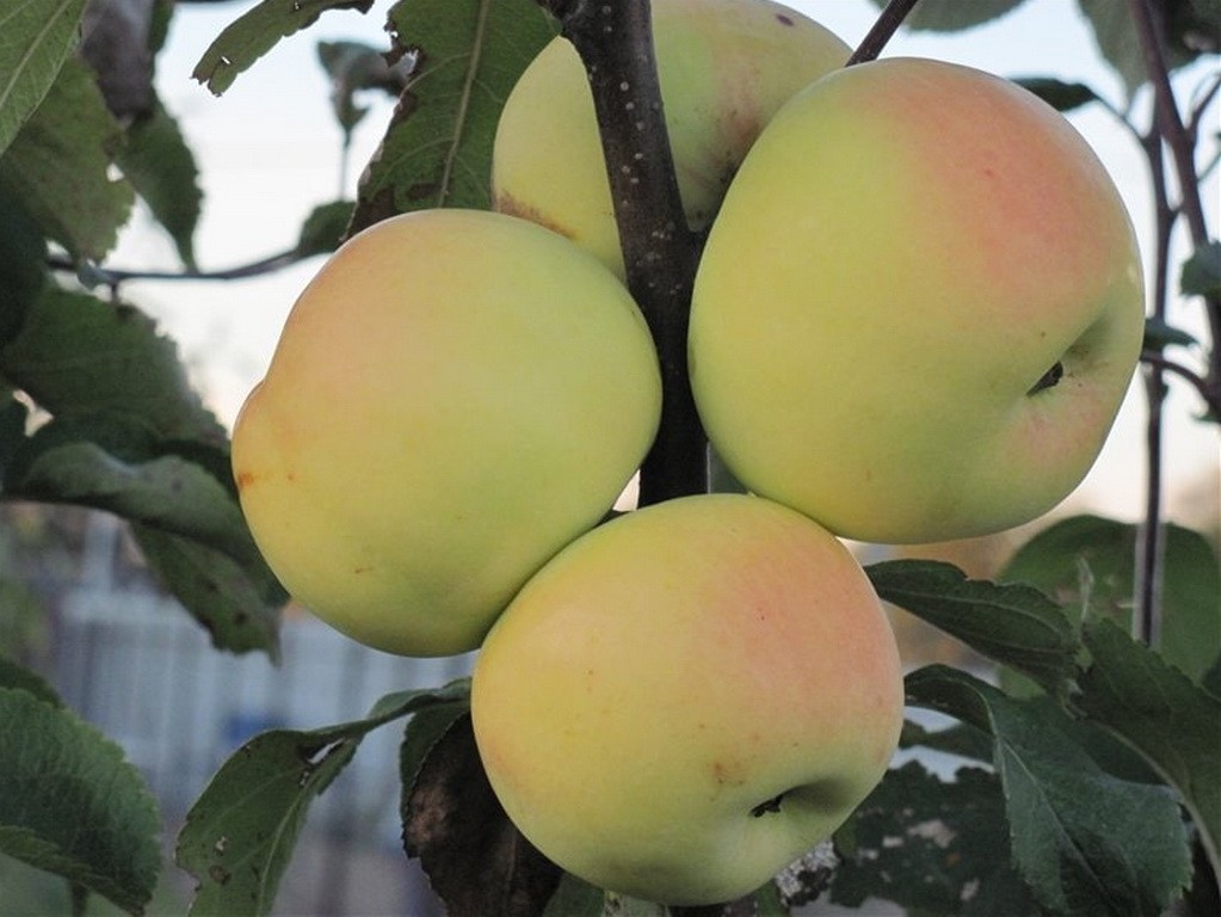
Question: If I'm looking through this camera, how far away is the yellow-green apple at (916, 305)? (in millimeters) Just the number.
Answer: 354

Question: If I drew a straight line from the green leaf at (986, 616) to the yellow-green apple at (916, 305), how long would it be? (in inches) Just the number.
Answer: 3.3

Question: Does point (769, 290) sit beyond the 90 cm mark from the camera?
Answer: no

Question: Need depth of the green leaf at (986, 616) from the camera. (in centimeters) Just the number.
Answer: 41.5

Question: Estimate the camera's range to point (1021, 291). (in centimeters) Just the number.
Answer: 35.6

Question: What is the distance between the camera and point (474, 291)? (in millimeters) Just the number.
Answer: 365

